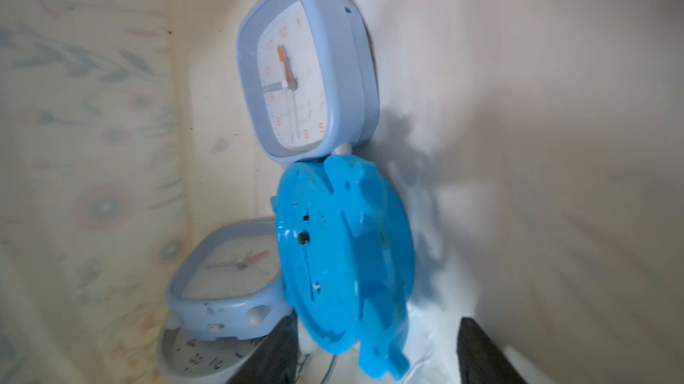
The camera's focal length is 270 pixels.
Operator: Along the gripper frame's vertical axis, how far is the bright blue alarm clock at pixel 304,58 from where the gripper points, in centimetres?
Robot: Up by 7.9 cm
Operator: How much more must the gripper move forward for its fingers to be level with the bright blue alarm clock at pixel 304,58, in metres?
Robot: 0.099 m
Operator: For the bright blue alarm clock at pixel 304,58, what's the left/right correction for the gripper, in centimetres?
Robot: Left by 4.2 cm
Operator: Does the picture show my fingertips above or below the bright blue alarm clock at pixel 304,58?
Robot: Below
